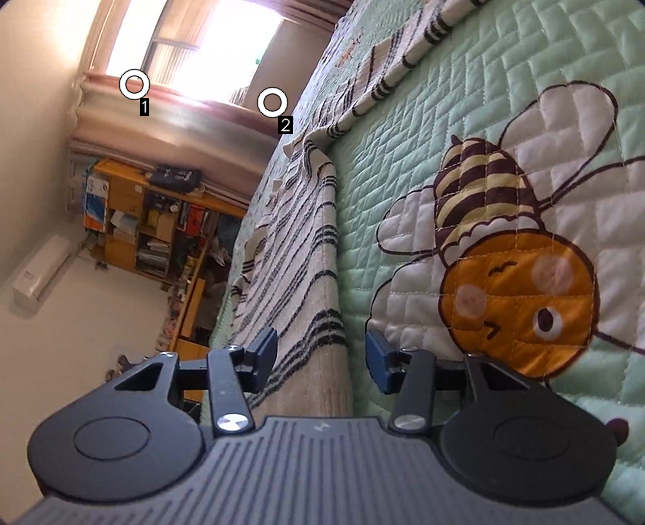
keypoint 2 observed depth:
2.1 m.
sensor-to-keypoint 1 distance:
1.8 m.
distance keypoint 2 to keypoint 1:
1.2 m.
